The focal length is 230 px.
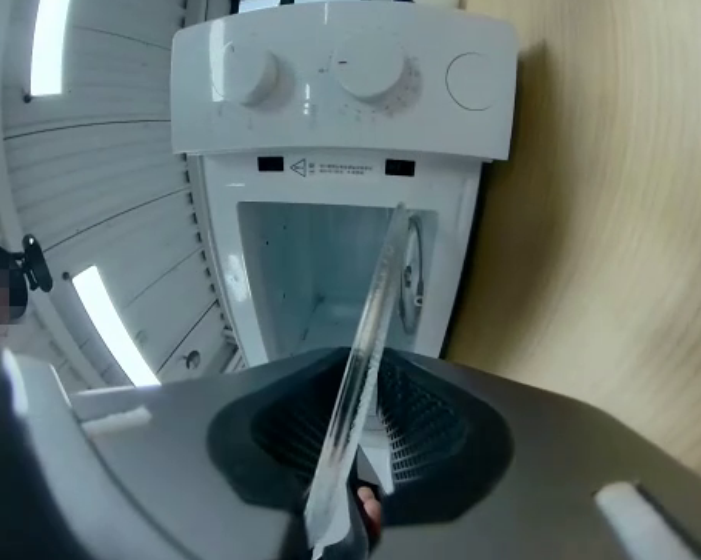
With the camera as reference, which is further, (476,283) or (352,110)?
(476,283)

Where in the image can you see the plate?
(365,316)

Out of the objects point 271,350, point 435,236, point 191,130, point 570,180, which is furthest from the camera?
point 271,350

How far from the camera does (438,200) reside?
165 millimetres

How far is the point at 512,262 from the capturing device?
0.15 metres

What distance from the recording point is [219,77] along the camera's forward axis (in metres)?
0.10

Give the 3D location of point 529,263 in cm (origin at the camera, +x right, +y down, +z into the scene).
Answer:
(11.6, -0.7, 12.8)

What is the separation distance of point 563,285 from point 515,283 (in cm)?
4.5

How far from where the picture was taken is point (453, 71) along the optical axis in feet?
0.30

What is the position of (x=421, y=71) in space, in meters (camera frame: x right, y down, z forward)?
(0.039, -0.117, 0.096)

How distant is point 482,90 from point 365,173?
0.10 meters

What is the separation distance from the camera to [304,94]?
0.358 ft

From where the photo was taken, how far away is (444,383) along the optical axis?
7.5 centimetres

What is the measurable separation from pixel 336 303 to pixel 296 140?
42.3cm

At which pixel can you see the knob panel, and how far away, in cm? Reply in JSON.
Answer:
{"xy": [339, 85], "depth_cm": 10.5}

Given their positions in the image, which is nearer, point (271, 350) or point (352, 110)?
point (352, 110)

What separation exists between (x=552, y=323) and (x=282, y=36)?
232 mm

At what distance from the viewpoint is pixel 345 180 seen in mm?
165

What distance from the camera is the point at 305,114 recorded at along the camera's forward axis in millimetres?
116
